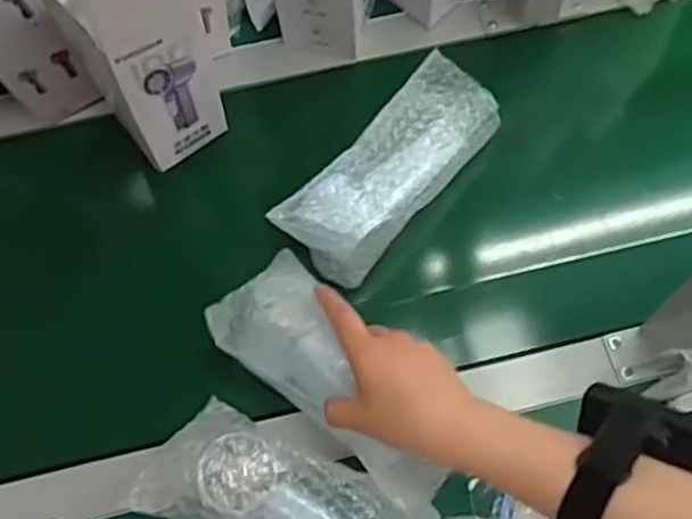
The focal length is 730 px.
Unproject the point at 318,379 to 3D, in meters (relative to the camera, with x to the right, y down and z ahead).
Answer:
(-0.019, 0.083, 0.502)

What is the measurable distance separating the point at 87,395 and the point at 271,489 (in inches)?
28.55

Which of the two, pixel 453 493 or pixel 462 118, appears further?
pixel 462 118

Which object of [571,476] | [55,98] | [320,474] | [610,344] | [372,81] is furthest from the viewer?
[372,81]

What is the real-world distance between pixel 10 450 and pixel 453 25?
0.855 metres

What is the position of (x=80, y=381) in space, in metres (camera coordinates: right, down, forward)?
(-0.394, 0.182, 1.091)

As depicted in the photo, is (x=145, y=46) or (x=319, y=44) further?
(x=319, y=44)

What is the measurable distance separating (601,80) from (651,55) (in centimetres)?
6.1

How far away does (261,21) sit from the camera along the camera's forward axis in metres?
0.694

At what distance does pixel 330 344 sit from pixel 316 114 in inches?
13.72

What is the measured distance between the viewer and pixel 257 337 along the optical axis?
513 millimetres

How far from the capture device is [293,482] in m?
0.475

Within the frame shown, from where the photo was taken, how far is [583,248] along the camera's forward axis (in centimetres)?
60.2

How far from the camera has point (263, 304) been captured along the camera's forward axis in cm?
50.6

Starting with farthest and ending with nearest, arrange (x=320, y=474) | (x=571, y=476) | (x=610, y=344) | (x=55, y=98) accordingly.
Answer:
1. (x=55, y=98)
2. (x=610, y=344)
3. (x=320, y=474)
4. (x=571, y=476)

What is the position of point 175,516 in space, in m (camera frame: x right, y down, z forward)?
(-0.114, 0.172, 0.487)

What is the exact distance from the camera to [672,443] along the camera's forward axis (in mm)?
393

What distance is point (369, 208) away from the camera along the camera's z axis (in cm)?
55.7

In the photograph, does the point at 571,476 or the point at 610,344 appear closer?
the point at 571,476

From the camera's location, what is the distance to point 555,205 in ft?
3.785

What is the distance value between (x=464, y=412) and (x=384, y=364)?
0.058 metres

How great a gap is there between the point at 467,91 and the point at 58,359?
763 mm

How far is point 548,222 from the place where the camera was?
1.166m
